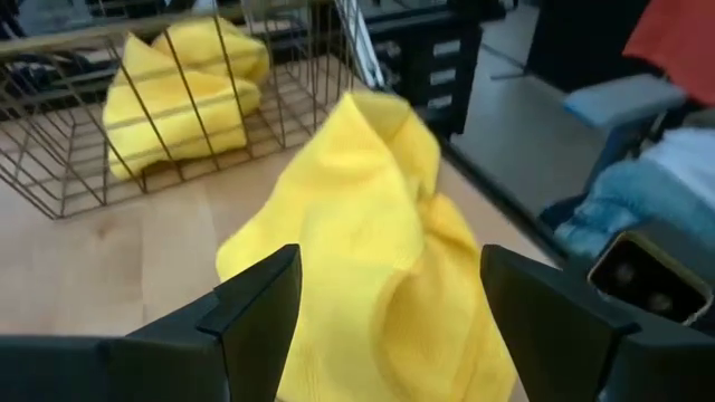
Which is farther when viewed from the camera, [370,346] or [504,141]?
[504,141]

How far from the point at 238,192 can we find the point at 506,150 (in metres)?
1.611

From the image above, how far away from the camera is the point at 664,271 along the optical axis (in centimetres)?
15.8

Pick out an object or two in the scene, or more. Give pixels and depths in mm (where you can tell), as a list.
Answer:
- wire basket (168,112)
- wooden table (91,262): 233 mm
- crumpled yellow towel (369,257): 153 mm

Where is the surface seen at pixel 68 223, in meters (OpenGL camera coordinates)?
(-0.212, -0.014, -0.260)

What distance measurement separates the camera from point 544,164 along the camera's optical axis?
5.170ft

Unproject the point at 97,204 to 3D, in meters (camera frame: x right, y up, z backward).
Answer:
(-0.201, 0.000, -0.275)

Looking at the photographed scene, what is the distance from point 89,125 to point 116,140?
5.63 inches

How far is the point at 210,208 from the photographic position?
0.266m

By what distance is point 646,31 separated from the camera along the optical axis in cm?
146.1

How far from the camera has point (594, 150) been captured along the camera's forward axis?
1.634 metres

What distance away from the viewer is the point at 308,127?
1.120 ft

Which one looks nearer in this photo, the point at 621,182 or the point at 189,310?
the point at 189,310

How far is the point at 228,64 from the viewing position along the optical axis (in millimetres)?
275

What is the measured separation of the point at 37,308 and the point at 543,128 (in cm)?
196.7

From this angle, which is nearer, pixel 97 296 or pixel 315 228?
pixel 315 228

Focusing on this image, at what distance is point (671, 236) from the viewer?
165 millimetres

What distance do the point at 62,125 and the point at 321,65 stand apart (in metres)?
0.285
